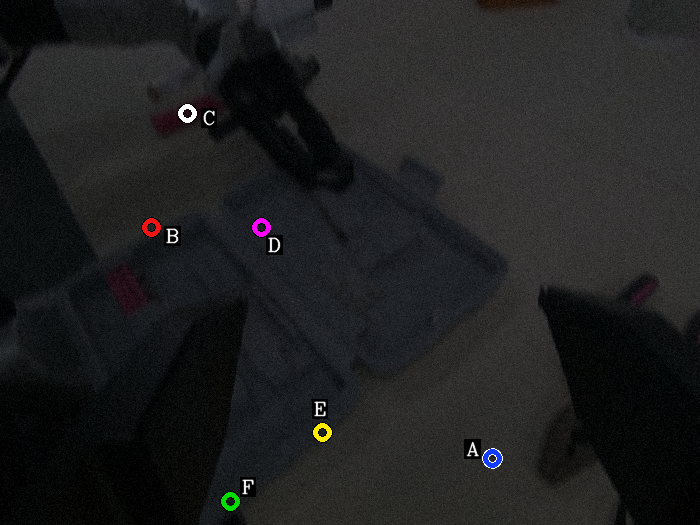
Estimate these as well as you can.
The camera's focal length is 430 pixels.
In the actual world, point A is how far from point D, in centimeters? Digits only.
22.5
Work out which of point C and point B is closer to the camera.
point B
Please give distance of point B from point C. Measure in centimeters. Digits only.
14.9
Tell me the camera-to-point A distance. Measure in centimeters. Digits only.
22.8
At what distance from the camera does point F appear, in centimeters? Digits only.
20.1
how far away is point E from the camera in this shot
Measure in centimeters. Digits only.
22.2
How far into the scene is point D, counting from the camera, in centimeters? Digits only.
33.7
